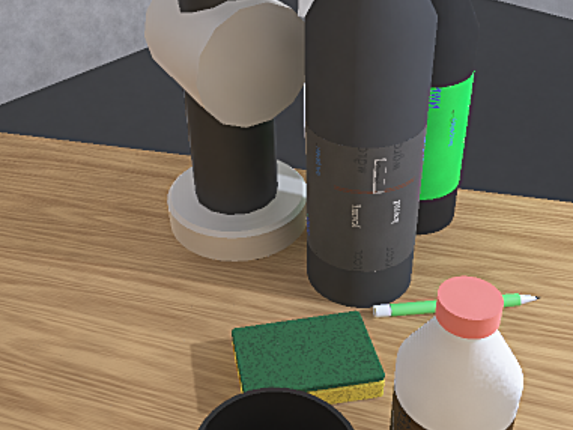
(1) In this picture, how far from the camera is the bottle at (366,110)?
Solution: 47.8 cm.
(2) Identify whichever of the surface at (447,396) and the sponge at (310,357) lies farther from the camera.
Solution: The sponge at (310,357).
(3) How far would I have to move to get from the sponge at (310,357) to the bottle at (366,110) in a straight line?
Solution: 18.1 cm.
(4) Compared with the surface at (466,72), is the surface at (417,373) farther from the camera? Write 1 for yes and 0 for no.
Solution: 0
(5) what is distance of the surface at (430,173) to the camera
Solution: 62.3 cm.
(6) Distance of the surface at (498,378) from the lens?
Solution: 36.7 cm.
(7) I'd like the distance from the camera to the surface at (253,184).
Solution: 62.1 cm.
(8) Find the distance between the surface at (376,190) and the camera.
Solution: 51.9 cm.
